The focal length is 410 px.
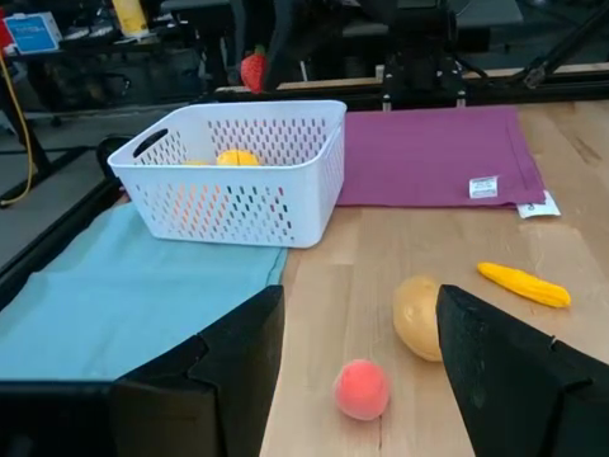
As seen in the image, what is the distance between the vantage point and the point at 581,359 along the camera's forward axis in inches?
2.55

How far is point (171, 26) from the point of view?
1.775 m

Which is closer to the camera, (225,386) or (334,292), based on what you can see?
(225,386)

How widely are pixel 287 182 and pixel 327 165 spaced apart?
0.162 ft

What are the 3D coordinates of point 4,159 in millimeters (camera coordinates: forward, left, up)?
(2879, 2034, 469)

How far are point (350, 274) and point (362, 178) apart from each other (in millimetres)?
148

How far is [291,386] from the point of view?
249mm

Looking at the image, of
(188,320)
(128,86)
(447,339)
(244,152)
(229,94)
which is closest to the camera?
(447,339)

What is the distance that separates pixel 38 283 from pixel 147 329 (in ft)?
0.438

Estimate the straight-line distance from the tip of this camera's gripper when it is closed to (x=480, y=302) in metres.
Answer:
0.030

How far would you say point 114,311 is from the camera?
1.060ft

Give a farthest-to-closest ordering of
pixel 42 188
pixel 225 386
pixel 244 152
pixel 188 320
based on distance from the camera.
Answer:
pixel 42 188
pixel 244 152
pixel 188 320
pixel 225 386

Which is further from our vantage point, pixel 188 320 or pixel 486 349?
pixel 188 320

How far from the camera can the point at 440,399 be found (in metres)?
0.228

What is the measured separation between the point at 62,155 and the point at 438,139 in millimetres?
2906

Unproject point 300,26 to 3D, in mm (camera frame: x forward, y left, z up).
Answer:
(319, 3, 156)

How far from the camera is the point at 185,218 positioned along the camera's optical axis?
362 millimetres

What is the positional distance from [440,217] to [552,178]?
5.32 inches

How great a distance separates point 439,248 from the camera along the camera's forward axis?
0.336 meters

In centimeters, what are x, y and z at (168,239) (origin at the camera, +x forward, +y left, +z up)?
(39.3, 12.8, -1.0)

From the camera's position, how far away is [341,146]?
1.281 feet

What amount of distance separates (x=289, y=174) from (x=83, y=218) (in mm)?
261

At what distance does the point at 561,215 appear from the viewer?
349 mm

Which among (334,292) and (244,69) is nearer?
(334,292)

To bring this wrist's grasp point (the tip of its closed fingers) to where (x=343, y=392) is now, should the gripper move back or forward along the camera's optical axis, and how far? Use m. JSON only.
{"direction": "forward", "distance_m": 0.110}

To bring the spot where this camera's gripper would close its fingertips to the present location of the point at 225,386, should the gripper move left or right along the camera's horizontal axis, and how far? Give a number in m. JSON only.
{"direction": "left", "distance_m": 0.028}

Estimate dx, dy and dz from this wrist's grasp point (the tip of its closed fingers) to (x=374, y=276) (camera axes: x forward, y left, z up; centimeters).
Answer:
(21.0, -3.9, -1.7)
